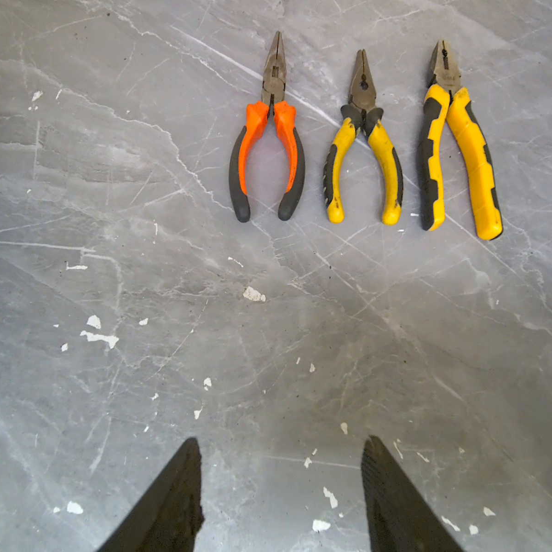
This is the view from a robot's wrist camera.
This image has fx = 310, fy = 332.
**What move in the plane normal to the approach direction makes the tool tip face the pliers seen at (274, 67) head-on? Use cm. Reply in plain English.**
That's 0.4 centimeters to the left and 11.8 centimeters up.

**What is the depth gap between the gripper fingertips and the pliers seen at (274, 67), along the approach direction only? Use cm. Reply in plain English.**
Close to 23.9 centimeters.

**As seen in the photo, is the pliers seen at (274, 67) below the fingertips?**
No.

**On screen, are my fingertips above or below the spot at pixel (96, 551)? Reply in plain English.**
In the frame, the fingertips are above the spot at pixel (96, 551).

